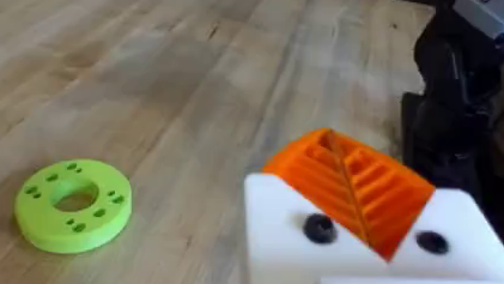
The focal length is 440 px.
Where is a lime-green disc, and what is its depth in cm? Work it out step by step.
Pixel: (66, 231)
Opposite edges: (14, 206), (131, 206)
Size in pixels = 131 - 14 = 117 px
Physical size ~ 8.7 cm
Depth = focal length * physical size / size in pixels = 440 * 8.7 / 117 = 32.7 cm
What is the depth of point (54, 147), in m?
0.419
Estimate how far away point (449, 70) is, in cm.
39.4
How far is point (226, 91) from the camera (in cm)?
53.3
